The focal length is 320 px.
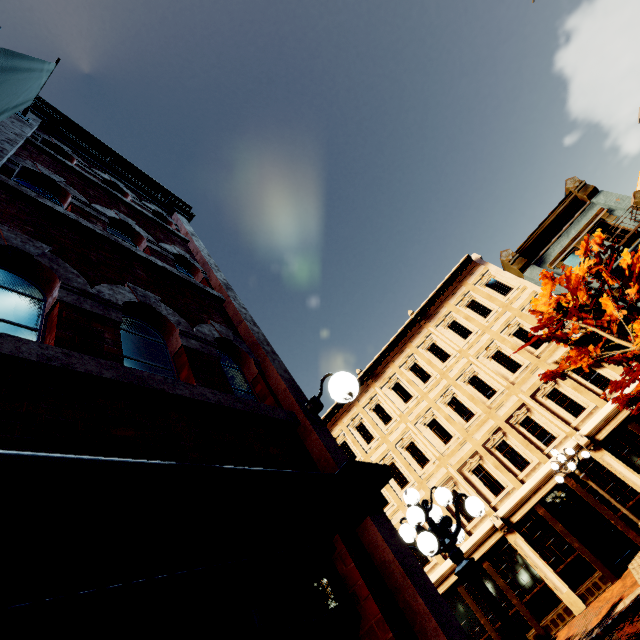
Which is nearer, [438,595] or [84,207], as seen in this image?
[438,595]

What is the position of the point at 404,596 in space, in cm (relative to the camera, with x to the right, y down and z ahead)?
(56, 183, 212)

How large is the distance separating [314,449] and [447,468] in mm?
15946

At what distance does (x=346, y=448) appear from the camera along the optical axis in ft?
65.5

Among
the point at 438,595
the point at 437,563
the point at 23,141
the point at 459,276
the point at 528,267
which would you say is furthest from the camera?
the point at 459,276

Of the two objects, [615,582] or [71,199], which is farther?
[615,582]

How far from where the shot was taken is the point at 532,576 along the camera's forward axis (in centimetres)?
1299

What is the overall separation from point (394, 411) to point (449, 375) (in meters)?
3.78

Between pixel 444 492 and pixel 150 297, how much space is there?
4585 millimetres

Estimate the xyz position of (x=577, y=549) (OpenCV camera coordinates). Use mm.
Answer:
(10033, 8942, 12469)

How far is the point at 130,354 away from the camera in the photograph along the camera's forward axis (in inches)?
103

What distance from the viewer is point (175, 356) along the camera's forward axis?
2.97m

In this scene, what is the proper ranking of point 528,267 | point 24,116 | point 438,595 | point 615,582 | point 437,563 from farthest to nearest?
point 528,267 > point 437,563 > point 615,582 > point 24,116 > point 438,595

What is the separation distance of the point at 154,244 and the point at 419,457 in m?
17.0

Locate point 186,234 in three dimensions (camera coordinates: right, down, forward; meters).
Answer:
(-2.86, -1.83, 6.85)

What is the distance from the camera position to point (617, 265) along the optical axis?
15.0 metres

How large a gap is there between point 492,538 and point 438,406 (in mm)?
6064

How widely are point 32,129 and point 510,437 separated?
19.0 meters

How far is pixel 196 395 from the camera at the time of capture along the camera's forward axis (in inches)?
91.6

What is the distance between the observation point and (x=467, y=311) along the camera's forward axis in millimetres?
18797

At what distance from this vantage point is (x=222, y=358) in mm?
3758

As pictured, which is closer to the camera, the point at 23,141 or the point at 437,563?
the point at 23,141

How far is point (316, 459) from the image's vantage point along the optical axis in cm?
290
